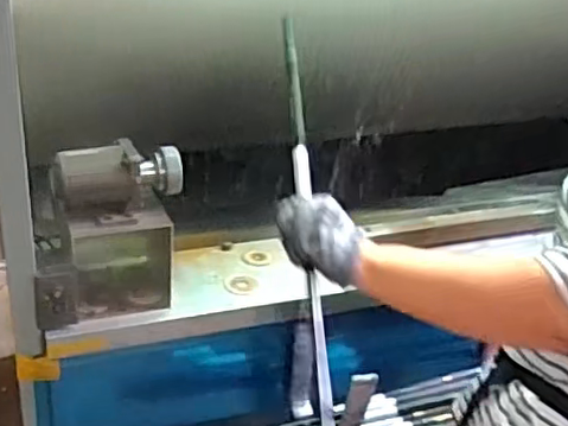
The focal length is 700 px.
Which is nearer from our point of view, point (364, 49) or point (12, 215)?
point (12, 215)

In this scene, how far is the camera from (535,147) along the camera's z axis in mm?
1853

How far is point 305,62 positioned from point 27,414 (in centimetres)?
99.8

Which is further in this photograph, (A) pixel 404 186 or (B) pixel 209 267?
(A) pixel 404 186

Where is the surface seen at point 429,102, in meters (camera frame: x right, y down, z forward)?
(0.322, -0.251, 1.688)

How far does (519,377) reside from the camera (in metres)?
0.923

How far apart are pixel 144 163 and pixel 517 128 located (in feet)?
3.852

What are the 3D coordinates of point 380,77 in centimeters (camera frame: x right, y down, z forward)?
(21.1, -30.9, 167.6)

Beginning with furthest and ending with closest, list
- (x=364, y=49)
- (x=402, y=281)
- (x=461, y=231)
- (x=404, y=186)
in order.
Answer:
(x=404, y=186)
(x=364, y=49)
(x=461, y=231)
(x=402, y=281)

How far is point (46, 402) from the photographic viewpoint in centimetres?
104.3

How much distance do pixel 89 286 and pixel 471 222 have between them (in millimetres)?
683

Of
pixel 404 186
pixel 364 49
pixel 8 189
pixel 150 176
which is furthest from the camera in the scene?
pixel 404 186

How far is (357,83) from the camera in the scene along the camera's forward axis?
1.694 metres

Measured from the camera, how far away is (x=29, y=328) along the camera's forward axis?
969mm

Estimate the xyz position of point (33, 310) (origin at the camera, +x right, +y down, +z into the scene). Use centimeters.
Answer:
(-35.7, 13.9, 96.4)

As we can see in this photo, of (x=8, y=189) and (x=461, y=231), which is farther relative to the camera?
(x=461, y=231)

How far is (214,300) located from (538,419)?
1.520 feet

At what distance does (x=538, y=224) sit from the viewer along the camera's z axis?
51.15 inches

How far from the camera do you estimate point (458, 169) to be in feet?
6.388

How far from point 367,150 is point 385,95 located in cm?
16.6

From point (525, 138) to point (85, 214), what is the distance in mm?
1250

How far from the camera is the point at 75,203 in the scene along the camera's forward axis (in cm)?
96.6

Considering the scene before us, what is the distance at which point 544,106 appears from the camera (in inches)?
62.35
